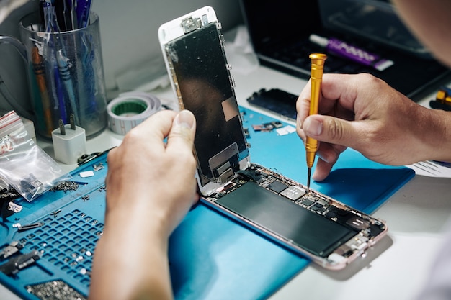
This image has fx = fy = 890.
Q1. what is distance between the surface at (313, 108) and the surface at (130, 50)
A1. ~264 millimetres

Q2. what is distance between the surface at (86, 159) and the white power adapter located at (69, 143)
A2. ~21 millimetres

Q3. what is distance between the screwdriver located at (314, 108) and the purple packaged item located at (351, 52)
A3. ~229 millimetres

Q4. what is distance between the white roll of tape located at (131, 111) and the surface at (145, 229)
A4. ~263 millimetres

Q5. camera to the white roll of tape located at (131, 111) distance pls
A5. ~862 millimetres

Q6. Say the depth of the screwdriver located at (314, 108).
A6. ~725 millimetres

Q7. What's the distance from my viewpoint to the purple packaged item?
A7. ~935 millimetres

